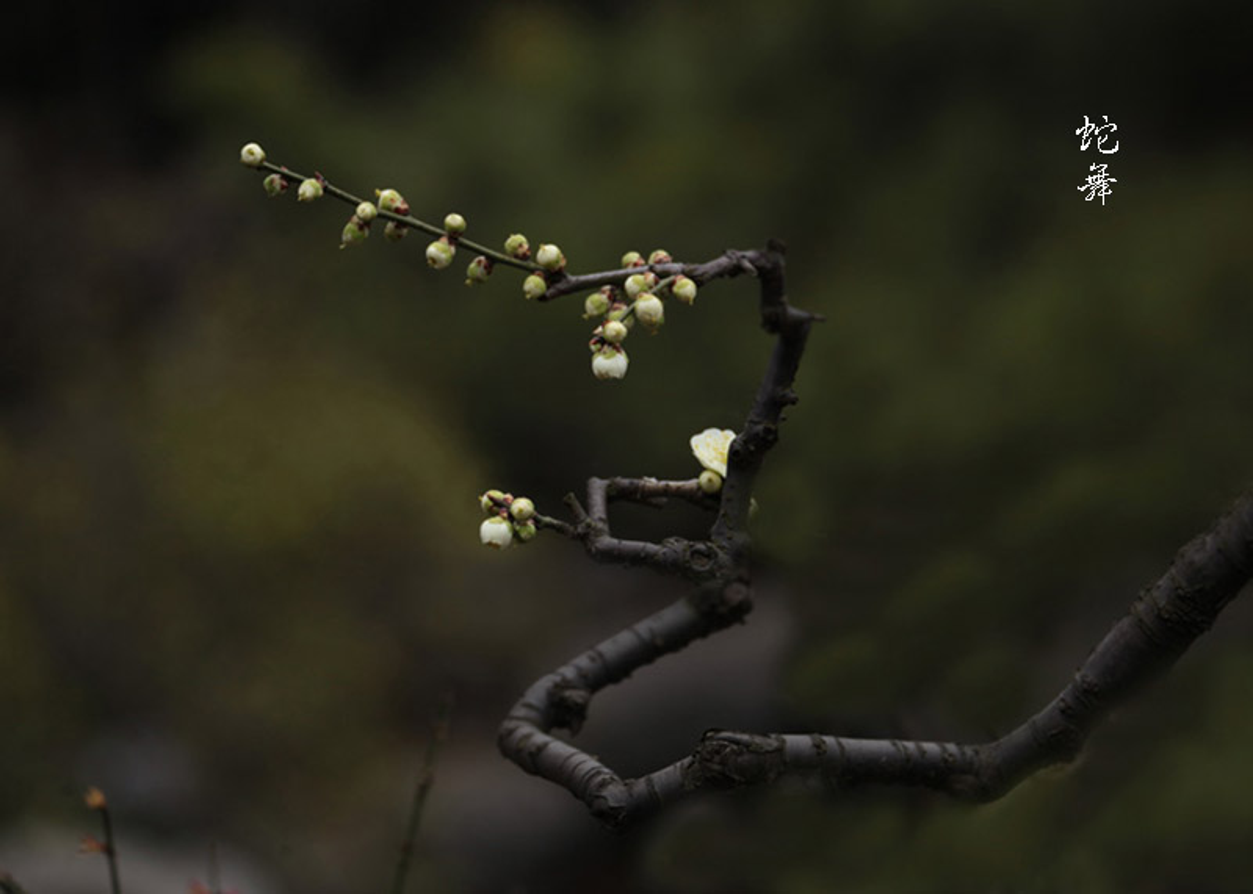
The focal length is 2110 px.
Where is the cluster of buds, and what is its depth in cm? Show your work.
Pixel: (538, 262)
Opposite edges: (240, 158), (663, 318)
Size in the image = sqrt((663 - 240)^2 + (318 - 158)^2) = 452 px
Physical size ≈ 11.0 cm
Depth = focal length * physical size / size in the image = 2110 * 11.0 / 452 = 51.3 cm
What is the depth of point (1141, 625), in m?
0.51
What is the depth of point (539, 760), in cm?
58.8
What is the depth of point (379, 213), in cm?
52.0
